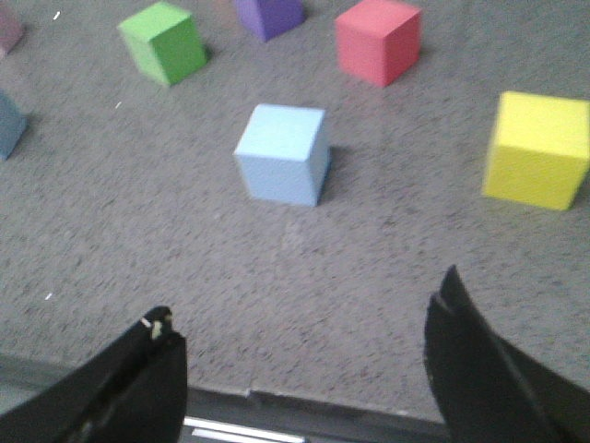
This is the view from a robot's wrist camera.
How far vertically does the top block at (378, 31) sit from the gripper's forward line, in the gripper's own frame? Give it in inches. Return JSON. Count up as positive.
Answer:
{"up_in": 3.1}
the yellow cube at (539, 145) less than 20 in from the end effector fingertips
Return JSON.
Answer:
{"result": true}
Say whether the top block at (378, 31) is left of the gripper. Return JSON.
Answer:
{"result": false}
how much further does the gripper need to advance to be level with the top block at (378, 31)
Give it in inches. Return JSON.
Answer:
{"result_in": 14.5}
